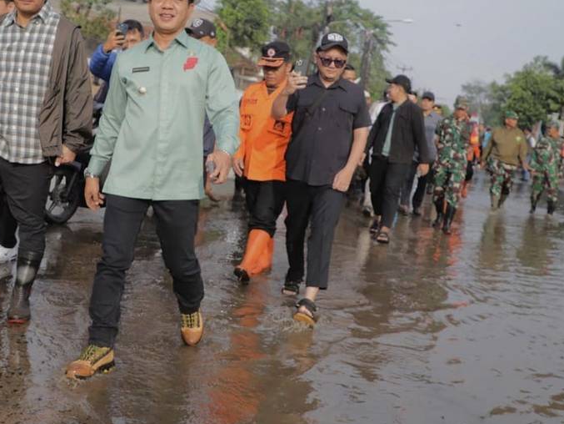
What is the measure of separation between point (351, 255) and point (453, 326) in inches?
99.8

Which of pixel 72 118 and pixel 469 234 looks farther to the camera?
pixel 469 234

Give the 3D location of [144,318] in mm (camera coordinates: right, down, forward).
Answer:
(-833, 641, 5053)

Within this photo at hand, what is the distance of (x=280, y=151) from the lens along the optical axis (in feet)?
20.8

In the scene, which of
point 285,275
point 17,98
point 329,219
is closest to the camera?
point 17,98

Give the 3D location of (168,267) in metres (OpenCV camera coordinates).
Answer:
(-0.60, 0.29, 4.38)

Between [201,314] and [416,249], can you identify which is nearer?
[201,314]

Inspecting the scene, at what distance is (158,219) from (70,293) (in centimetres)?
144

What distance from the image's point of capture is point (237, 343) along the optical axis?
4830mm

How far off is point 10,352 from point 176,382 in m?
0.85

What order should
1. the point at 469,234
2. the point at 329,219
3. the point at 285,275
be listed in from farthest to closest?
the point at 469,234, the point at 285,275, the point at 329,219

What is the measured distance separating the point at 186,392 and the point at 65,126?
5.25 ft

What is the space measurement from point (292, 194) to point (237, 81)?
148 ft

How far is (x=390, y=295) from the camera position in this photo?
6.77 meters

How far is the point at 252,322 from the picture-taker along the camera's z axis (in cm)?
532

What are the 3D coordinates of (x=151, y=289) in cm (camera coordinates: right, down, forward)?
(-91, 53, 577)

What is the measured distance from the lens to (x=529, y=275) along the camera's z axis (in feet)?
28.4

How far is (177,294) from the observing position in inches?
176

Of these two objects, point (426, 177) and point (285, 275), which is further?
point (426, 177)

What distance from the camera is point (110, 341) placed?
4.07 metres

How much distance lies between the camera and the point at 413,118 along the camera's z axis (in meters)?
9.94

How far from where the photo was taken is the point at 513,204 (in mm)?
18017

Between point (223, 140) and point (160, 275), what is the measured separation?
88.7 inches
